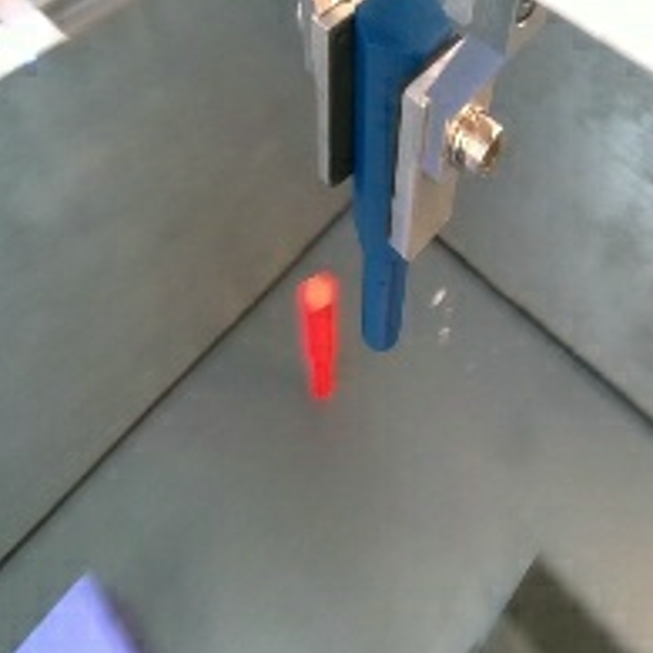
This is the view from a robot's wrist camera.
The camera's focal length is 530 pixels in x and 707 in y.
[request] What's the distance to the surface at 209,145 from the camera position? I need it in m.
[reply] 0.441
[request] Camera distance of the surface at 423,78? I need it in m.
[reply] 0.119
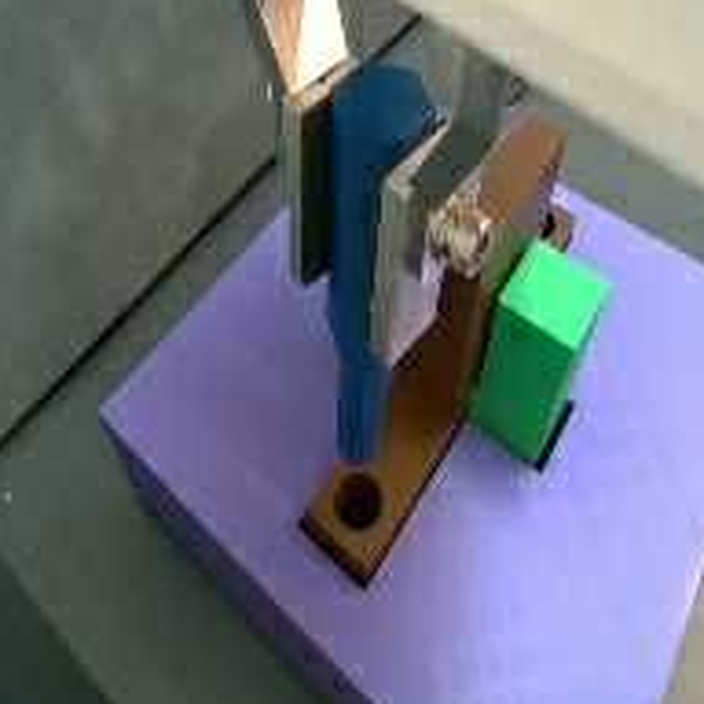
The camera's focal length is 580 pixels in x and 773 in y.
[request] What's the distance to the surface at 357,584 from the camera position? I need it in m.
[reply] 0.214
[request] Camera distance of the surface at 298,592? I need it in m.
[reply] 0.212
